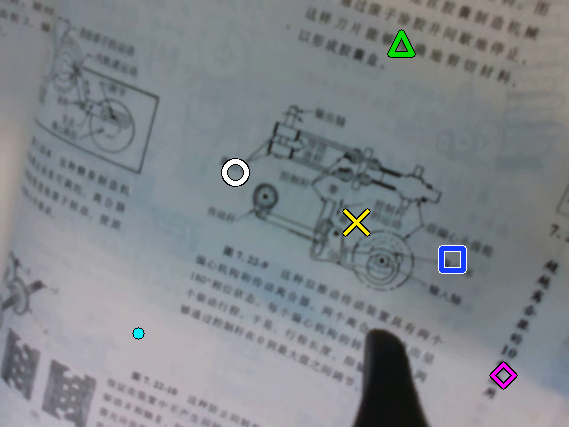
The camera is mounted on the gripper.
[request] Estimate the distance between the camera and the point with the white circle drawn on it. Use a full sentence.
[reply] The point with the white circle drawn on it sits 14.3 cm from the camera.
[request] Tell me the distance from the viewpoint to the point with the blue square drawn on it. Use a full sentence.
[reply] The point with the blue square drawn on it is at a depth of 13.5 cm.
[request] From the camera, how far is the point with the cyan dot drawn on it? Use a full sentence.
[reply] The camera sees the point with the cyan dot drawn on it at a depth of 15.8 cm.
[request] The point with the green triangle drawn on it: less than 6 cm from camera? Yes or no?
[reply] No.
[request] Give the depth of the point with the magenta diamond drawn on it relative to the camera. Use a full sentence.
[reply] The distance between the lens and the point with the magenta diamond drawn on it is 13.6 cm.
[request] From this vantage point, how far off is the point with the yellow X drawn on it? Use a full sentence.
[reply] The z-distance from the camera to the point with the yellow X drawn on it is 13.8 cm.
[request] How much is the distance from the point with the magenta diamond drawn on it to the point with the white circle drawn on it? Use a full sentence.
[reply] The straight-line distance between the point with the magenta diamond drawn on it and the point with the white circle drawn on it is 8.5 cm.
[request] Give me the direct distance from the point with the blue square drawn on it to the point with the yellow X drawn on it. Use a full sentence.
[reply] The distance from the point with the blue square drawn on it to the point with the yellow X drawn on it is 2.5 cm.
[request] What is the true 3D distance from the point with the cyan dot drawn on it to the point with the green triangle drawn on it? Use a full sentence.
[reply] The distance separating the point with the cyan dot drawn on it and the point with the green triangle drawn on it is roughly 10.7 cm.
